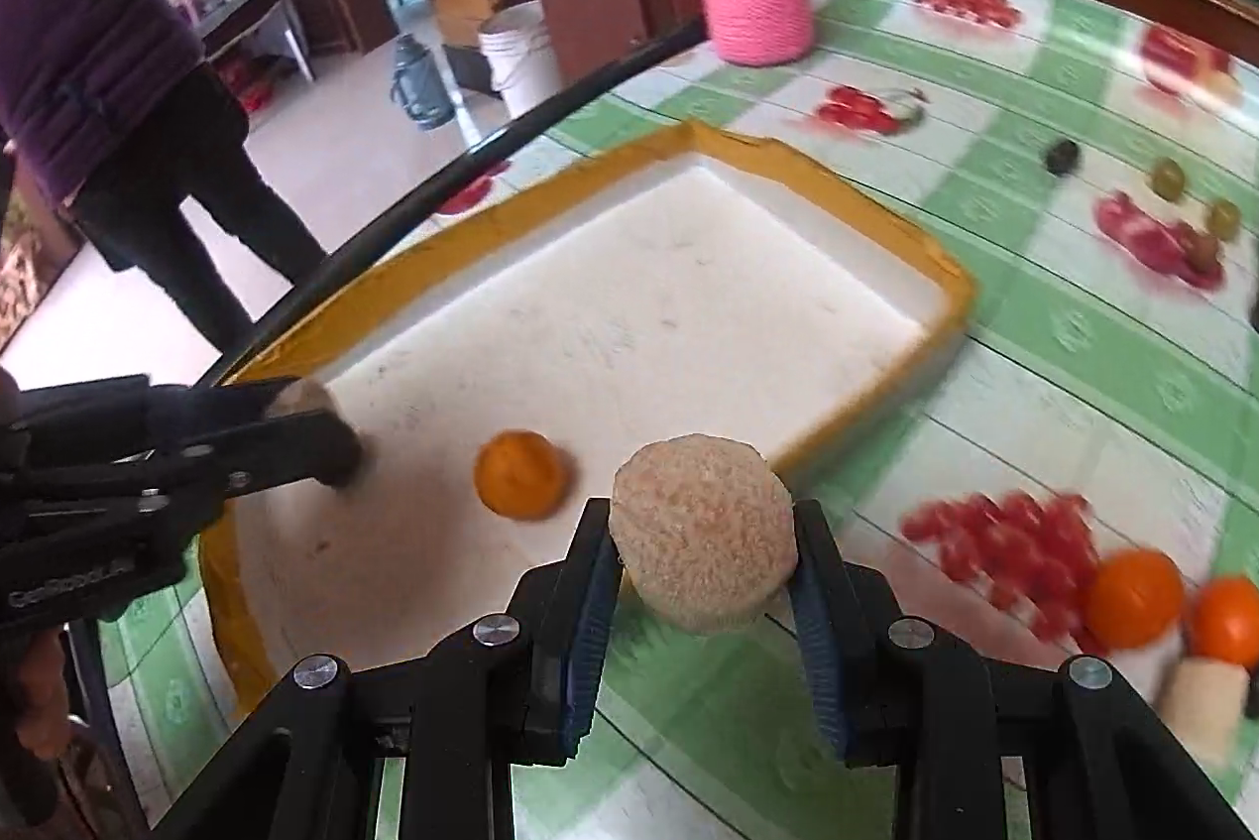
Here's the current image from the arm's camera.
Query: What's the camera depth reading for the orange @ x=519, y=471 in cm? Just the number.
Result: 19.7
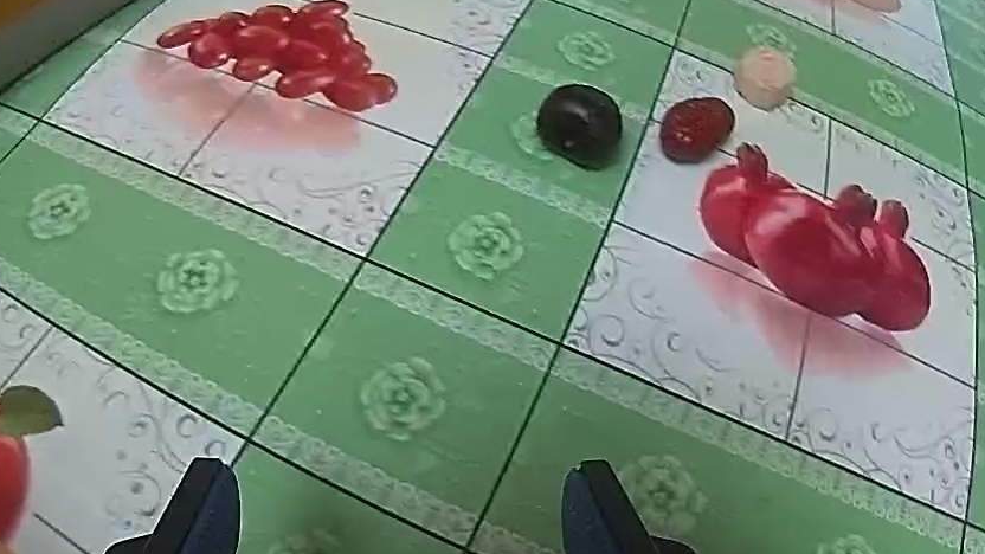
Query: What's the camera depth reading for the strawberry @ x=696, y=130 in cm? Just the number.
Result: 21.3
